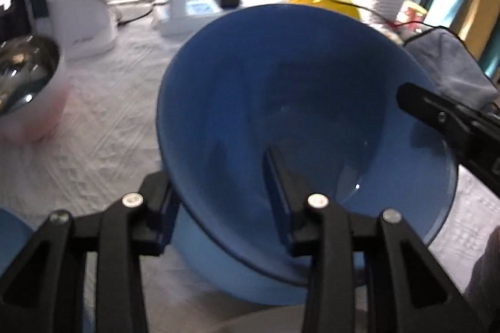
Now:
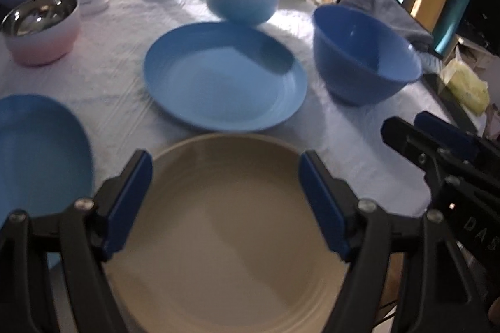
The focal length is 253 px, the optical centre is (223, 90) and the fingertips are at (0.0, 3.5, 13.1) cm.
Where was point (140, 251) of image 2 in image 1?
out of view
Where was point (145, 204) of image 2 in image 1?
out of view
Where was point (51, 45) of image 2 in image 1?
[25, 129]
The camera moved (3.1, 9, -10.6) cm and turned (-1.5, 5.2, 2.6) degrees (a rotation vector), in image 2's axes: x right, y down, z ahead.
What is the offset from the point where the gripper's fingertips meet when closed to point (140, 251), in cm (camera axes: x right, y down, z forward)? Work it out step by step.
Match in image 1: out of view, so can't triangulate
Depth ≈ 15.2 cm
Right of the camera ≈ -6.1 cm
Down from the camera ≈ 11.9 cm
From the fingertips = (right, down, depth) - fingertips = (-6.1, 11.9, 15.2) - (0.0, 3.5, 13.1) = (-6.1, 8.4, 2.1) cm
Is that point where the fingertips would close? no
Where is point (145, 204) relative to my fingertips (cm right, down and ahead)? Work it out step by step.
Match in image 1: out of view, so can't triangulate
Depth ≈ 17.6 cm
Right of the camera ≈ -6.0 cm
Down from the camera ≈ 8.9 cm
From the fingertips = (right, down, depth) - fingertips = (-6.0, 8.9, 17.6) - (0.0, 3.5, 13.1) = (-6.0, 5.4, 4.5) cm
Is that point where the fingertips would close? no
